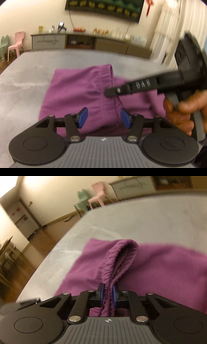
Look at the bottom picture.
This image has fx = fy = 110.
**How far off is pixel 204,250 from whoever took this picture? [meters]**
About 0.148 meters

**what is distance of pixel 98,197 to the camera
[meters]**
About 1.824 meters

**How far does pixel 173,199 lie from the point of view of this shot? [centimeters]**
About 31.6 centimeters

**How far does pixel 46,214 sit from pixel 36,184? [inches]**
About 49.5 inches

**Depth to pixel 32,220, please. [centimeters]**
About 395.0 centimeters

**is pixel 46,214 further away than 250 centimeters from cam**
Yes

